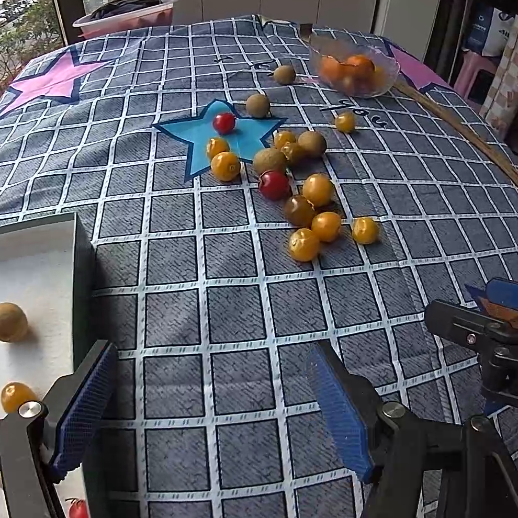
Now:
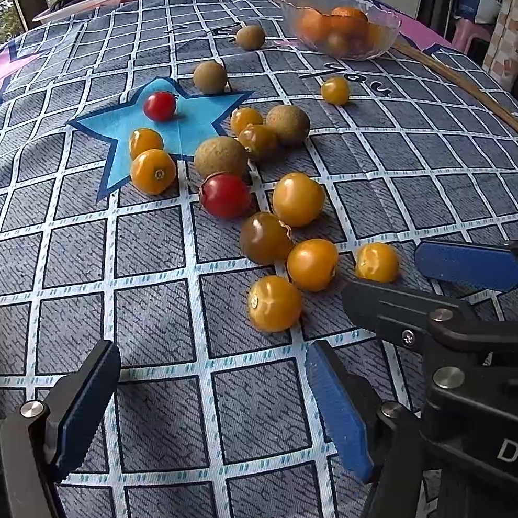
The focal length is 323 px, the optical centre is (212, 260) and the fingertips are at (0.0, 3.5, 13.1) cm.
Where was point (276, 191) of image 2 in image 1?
[304, 185]
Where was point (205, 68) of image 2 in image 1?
[255, 99]
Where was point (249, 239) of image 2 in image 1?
[289, 210]
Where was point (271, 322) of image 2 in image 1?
[301, 256]
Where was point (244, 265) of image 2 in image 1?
[284, 226]
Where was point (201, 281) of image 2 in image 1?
[259, 233]
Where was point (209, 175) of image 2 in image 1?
[264, 171]
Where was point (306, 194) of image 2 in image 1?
[324, 188]
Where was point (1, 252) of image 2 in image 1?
[109, 209]
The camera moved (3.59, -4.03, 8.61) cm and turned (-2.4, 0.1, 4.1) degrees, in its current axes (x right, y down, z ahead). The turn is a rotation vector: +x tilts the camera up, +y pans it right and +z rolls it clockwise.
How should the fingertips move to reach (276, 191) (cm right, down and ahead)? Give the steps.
Same point in image 1: (304, 185)
Lens distortion: too large to triangulate
Estimated depth ≈ 14.3 cm
Right of the camera = (x - centre x) * depth / focal length = (276 - 212) * 14.3 / 323 = 2.8 cm
Down from the camera = (y - centre y) * depth / focal length = (191 - 260) * 14.3 / 323 = -3.1 cm
Offset = (right, down, depth) - fingertips = (2.8, -3.1, 14.3) - (0.0, 3.5, 13.1) = (2.8, -6.6, 1.2) cm
Is that point where the fingertips would close? no
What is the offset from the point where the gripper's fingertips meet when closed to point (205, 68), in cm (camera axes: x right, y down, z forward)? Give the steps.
Same point in image 1: (255, 99)
Lens distortion: too large to triangulate
Estimated depth ≈ 20.1 cm
Right of the camera ≈ -0.5 cm
Down from the camera ≈ -13.6 cm
Offset = (right, down, depth) - fingertips = (-0.5, -13.6, 20.1) - (0.0, 3.5, 13.1) = (-0.5, -17.1, 7.0) cm
Is that point where the fingertips would close? no
